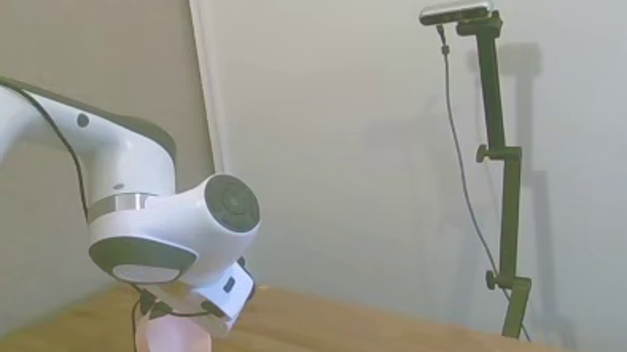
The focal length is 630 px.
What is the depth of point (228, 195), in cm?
64.8
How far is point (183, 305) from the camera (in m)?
0.815
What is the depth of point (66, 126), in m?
0.621
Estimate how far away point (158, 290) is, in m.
0.819
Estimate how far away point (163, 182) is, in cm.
66.8
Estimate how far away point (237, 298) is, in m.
0.769
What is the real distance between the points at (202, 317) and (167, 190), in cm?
22.0
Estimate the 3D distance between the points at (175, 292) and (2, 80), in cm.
31.4
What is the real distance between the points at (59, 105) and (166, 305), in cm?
34.4
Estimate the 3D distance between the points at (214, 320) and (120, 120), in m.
0.291
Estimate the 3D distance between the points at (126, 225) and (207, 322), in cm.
24.5
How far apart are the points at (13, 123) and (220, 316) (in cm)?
34.4
